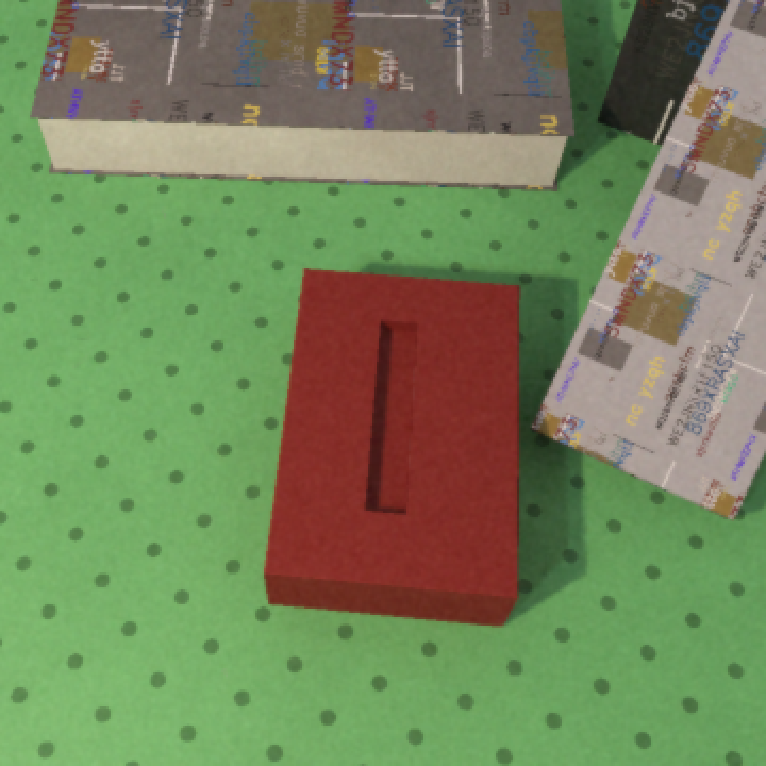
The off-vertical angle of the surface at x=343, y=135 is 2°.
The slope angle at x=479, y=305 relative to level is 0°.
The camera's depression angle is 60°.
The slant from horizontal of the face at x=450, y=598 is 88°.
